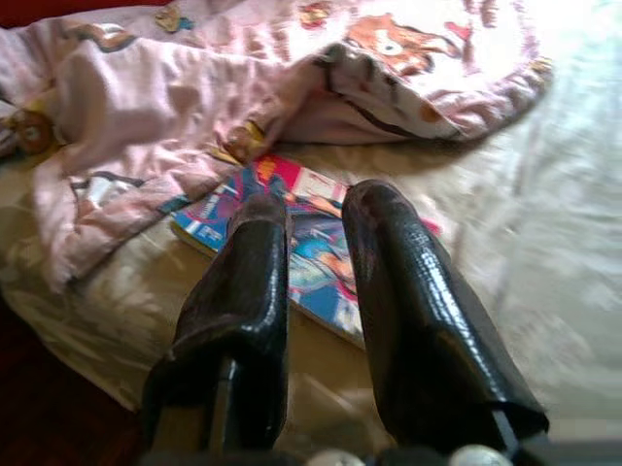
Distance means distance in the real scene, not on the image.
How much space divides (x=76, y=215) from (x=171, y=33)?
450mm

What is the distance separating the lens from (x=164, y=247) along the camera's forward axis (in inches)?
14.65

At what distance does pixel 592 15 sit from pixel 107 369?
3.436 ft

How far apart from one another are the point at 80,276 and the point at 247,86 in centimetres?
28.0

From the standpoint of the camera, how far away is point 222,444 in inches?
2.38

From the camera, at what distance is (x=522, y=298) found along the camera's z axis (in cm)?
32.7

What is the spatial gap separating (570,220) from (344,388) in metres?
0.288

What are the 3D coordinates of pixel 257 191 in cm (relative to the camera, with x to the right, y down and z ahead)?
(-5.3, -3.9, 40.1)

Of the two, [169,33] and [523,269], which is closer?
[523,269]

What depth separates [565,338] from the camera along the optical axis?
0.993 feet

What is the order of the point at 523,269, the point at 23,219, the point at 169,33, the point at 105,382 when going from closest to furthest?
1. the point at 523,269
2. the point at 23,219
3. the point at 105,382
4. the point at 169,33

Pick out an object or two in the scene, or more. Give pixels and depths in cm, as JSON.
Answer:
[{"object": "comic book", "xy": [322, 263], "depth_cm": 33.6}]

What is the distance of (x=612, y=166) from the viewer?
44.7 cm

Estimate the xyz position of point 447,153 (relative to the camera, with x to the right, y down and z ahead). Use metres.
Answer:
(0.166, -0.091, 0.462)

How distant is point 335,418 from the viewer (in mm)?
287

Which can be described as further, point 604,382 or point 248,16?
point 248,16

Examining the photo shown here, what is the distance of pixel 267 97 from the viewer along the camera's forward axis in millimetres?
455

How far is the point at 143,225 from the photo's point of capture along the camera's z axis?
0.378 meters
